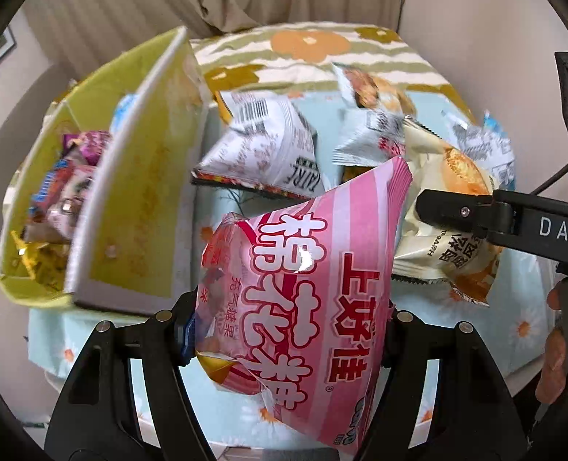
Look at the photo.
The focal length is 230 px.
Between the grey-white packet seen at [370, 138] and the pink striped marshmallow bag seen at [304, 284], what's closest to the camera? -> the pink striped marshmallow bag
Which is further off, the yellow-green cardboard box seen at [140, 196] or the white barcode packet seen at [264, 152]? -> the white barcode packet
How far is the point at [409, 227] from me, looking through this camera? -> approximately 11.5cm
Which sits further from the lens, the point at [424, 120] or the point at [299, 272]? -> the point at [424, 120]
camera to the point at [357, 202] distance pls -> approximately 7.4cm
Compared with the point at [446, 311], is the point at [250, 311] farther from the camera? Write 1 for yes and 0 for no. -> 0
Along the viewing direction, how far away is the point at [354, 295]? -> approximately 6.4cm
